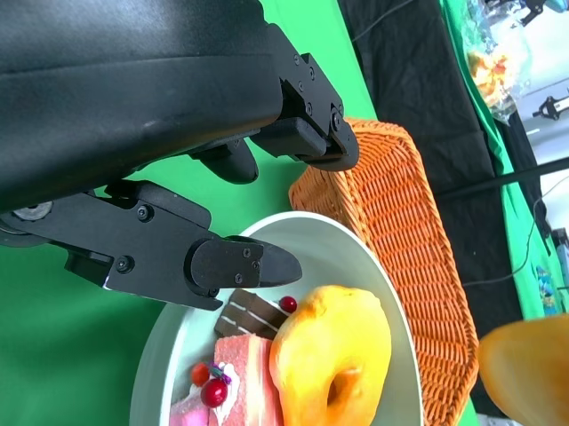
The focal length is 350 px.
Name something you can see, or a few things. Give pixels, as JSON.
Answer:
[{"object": "cake", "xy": [236, 382]}]

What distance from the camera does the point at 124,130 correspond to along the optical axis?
69 mm

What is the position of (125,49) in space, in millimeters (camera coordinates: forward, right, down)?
(68, -32, -32)

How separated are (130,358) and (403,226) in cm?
33.2

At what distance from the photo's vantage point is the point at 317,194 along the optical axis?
321mm

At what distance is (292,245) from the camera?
0.280 meters

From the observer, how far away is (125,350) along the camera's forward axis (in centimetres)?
20.8

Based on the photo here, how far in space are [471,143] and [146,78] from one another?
905mm

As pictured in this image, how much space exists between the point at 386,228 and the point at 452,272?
0.305ft

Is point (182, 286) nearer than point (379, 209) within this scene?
Yes

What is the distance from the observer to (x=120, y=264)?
9.6 centimetres

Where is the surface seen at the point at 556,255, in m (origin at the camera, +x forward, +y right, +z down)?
(1.193, 0.920, 0.144)

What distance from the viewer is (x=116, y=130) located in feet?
0.221

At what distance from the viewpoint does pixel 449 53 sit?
82.7cm

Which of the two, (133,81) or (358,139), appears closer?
(133,81)

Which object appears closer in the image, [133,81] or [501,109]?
[133,81]

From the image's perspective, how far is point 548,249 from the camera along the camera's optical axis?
3.526 feet

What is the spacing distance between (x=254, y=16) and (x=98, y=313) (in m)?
0.186
